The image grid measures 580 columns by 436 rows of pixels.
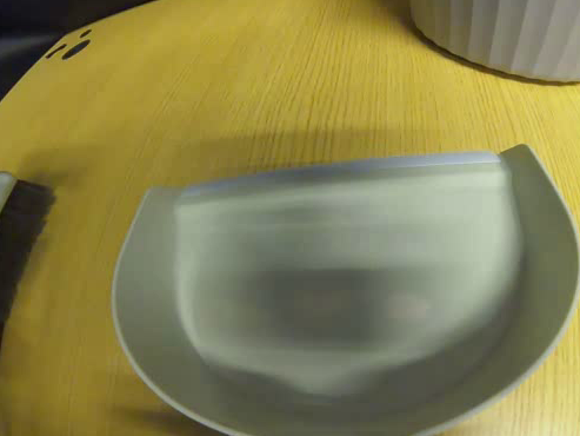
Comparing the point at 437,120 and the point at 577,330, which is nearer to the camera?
the point at 577,330

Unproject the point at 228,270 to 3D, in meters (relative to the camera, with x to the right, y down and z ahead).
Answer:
(-0.029, 0.027, 0.172)

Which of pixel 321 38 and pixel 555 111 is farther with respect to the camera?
pixel 321 38

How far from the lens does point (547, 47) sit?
0.574 feet

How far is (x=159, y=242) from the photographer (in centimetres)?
17.6

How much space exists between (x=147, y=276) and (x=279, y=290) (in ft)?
0.20

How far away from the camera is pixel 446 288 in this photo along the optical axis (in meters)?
0.15

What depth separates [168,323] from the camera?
157 mm

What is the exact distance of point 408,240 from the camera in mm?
159

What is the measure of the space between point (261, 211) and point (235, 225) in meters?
0.01

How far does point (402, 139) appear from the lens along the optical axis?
0.21 m

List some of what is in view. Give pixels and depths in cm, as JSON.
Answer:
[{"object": "dustpan", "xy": [344, 297], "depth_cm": 15.6}]

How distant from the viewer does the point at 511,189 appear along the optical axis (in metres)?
0.15

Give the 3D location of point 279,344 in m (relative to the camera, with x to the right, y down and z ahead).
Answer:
(-0.005, 0.060, 0.151)

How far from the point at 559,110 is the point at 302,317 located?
0.745 ft

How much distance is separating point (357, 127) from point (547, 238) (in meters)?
0.13

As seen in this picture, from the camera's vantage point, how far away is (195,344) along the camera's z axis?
0.514ft
